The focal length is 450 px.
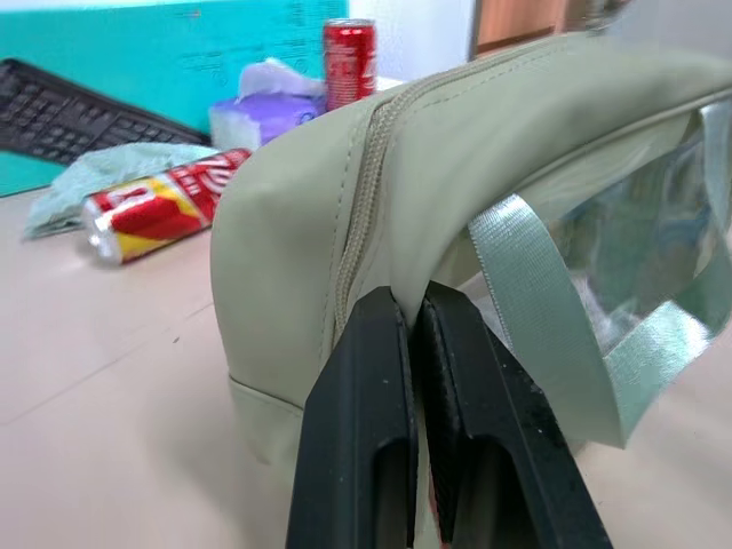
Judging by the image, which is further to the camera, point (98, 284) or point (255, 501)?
point (98, 284)

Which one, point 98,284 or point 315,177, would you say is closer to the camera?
point 315,177

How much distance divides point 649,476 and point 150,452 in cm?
23.7

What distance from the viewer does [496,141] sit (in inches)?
4.02

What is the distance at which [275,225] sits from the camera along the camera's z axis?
12.1 centimetres

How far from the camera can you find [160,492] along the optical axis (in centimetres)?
19.9

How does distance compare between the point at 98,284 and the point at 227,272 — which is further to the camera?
the point at 98,284

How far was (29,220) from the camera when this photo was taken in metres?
0.38

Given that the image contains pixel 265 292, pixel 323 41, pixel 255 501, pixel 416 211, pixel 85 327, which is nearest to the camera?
pixel 416 211

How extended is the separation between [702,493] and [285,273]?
0.21 metres

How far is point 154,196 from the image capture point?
0.34 metres

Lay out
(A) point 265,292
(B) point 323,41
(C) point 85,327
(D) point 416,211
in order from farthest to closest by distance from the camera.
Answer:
1. (B) point 323,41
2. (C) point 85,327
3. (A) point 265,292
4. (D) point 416,211

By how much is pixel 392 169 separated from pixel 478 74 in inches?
1.79

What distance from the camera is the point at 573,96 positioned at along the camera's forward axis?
111 millimetres

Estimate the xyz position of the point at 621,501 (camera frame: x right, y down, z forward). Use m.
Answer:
(0.114, 0.101, 0.196)

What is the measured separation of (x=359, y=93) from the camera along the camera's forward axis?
1.524 ft

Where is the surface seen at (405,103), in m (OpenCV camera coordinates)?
(0.010, -0.043, 0.112)

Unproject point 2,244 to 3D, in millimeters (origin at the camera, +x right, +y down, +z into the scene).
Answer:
(-300, -25, 366)

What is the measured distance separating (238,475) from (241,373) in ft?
0.27

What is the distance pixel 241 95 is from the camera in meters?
0.47

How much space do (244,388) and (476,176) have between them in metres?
0.11

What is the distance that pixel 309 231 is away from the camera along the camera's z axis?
116 mm

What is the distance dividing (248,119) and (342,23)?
0.439ft
